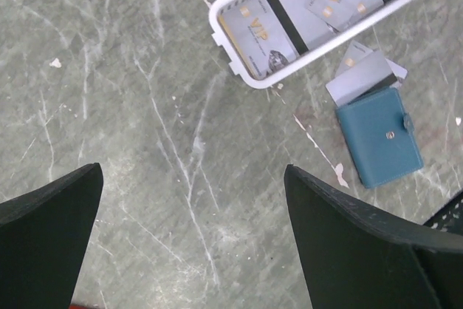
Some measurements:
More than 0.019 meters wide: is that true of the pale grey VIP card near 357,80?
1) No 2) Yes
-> 2
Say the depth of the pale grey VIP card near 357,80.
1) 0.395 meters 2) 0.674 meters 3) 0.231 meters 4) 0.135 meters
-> 1
